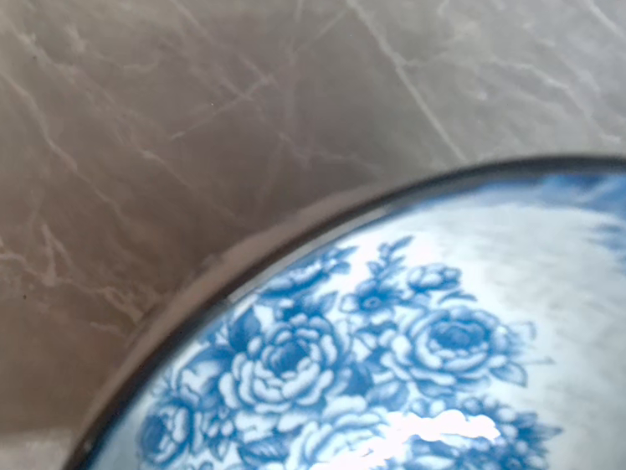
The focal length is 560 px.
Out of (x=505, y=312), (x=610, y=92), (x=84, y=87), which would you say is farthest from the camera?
(x=610, y=92)

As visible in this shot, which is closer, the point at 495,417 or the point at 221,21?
the point at 221,21

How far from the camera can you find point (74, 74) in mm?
96

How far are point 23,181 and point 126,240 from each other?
0.076 ft

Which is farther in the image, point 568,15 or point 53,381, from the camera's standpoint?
point 568,15

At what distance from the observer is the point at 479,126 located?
0.134 m

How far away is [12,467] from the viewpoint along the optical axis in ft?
0.356

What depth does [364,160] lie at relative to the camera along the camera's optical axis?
4.94 inches

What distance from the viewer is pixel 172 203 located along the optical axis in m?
0.110

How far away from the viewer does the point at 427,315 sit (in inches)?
4.66

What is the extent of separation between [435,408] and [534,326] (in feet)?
0.078

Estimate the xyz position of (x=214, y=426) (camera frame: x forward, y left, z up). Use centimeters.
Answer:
(11.0, 1.9, -3.4)

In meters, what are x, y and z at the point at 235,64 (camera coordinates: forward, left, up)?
(0.109, 0.015, 0.031)

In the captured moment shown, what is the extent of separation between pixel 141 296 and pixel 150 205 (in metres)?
0.018

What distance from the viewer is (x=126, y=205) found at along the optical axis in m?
0.106

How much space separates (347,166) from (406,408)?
46mm

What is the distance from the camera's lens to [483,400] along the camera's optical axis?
0.127 meters

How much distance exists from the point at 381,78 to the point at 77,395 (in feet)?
0.284

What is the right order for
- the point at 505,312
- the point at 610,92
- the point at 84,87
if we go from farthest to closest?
1. the point at 610,92
2. the point at 505,312
3. the point at 84,87

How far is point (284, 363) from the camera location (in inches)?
4.45

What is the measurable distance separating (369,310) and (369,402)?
2.0cm

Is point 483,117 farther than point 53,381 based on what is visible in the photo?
Yes

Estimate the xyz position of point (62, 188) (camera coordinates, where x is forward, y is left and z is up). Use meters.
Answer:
(0.100, 0.047, 0.008)
